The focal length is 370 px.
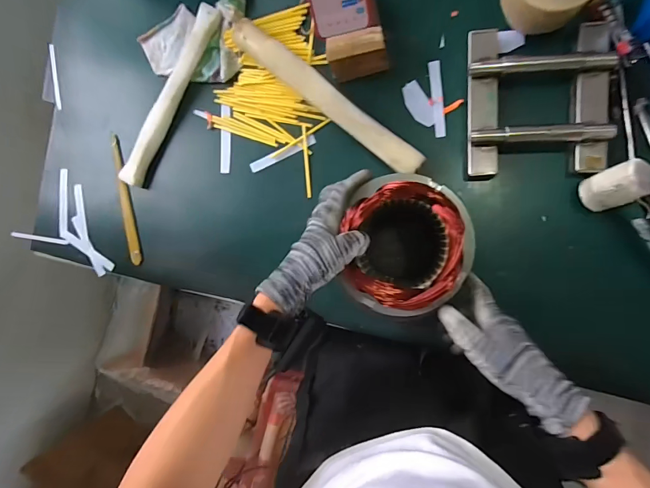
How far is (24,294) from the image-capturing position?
1252mm

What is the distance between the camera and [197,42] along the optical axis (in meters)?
0.583

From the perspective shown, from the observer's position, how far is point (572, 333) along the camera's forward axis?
1.655 ft

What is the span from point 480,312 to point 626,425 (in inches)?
50.69

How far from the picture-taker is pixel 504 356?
0.328 m

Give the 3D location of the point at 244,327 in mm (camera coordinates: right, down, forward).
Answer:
(-75, 80, 351)

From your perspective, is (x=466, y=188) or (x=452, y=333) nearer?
(x=452, y=333)

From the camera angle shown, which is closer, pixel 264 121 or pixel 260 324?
pixel 260 324

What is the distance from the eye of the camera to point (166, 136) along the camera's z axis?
617 mm

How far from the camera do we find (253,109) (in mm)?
582

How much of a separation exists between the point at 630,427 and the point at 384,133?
1392 mm

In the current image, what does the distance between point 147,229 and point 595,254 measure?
2.248 feet

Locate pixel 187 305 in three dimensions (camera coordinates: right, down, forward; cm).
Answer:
(-42.9, 19.4, 119.0)

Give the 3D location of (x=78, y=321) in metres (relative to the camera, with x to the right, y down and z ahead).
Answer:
(-0.909, 0.291, 1.430)

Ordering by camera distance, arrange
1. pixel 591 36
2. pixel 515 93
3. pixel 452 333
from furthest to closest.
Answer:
1. pixel 515 93
2. pixel 591 36
3. pixel 452 333

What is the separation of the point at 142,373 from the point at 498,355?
0.927 metres

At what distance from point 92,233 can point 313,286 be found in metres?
0.468

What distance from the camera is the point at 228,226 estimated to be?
725 millimetres

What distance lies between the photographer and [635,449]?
1172 mm

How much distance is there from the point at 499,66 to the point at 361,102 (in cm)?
19.0

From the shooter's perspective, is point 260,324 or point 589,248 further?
point 589,248

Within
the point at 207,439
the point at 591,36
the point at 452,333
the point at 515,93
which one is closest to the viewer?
the point at 207,439

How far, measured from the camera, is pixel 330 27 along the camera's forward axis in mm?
525
